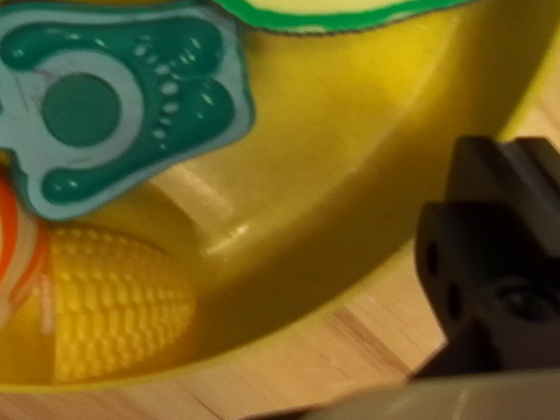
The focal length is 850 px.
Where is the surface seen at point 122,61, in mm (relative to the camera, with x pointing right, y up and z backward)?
(-32, 30, -169)

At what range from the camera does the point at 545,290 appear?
0.120 meters

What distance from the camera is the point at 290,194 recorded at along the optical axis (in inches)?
8.46

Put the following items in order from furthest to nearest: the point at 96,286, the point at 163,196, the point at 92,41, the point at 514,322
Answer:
the point at 163,196
the point at 96,286
the point at 92,41
the point at 514,322

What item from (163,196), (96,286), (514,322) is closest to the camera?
(514,322)

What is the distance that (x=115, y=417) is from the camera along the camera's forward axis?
0.256 metres

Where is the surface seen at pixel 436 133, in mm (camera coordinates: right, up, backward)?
(35, 18, -200)

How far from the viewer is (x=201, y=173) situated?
0.211m

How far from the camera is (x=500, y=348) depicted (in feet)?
0.356

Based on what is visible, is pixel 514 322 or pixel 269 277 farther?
pixel 269 277

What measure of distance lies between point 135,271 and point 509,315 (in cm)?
10.5

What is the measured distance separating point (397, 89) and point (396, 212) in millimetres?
29

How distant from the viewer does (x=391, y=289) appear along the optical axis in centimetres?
23.2

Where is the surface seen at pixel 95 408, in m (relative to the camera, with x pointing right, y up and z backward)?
(-0.056, -0.061, -0.253)

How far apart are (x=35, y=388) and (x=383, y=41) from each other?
4.70 inches

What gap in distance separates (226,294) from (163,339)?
0.075ft

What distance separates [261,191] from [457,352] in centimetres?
10.6

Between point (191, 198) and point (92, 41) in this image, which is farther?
point (191, 198)

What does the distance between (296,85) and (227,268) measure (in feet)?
0.173

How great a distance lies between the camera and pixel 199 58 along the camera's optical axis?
0.565ft

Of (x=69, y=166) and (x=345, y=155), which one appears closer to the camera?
(x=69, y=166)

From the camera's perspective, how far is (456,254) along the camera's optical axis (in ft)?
0.447

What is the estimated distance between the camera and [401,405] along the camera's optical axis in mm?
79
